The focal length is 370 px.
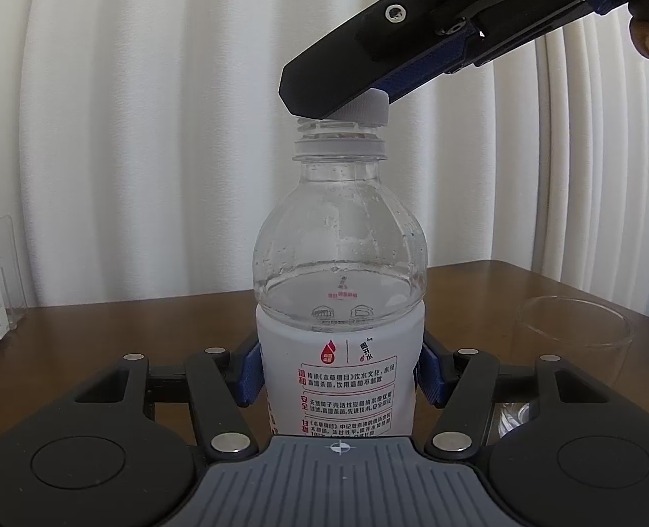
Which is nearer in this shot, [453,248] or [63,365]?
[63,365]

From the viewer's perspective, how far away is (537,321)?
0.637 feet

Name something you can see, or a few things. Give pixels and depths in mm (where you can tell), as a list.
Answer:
- cap (366,110): 98 mm
- empty clear glass (573,342)
- clear water bottle (339,263)

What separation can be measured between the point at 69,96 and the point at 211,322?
0.343 metres

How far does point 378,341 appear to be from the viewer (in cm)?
10.3

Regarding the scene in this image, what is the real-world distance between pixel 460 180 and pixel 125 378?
0.593 metres

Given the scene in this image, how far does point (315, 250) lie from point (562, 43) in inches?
29.89

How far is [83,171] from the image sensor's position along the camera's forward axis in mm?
398

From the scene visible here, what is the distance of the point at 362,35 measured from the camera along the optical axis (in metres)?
0.081

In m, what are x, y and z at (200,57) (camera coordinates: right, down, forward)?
(-0.166, -0.268, 0.418)

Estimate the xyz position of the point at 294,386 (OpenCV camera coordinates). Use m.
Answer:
(-0.009, 0.036, 0.107)

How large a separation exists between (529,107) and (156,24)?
648 mm

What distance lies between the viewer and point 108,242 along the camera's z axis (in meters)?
0.431

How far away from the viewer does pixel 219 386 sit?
0.279ft

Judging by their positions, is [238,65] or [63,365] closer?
[63,365]

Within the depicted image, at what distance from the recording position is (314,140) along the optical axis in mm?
99

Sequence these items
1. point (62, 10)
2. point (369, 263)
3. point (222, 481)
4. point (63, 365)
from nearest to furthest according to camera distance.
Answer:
point (222, 481), point (369, 263), point (63, 365), point (62, 10)

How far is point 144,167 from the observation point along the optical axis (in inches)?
16.54
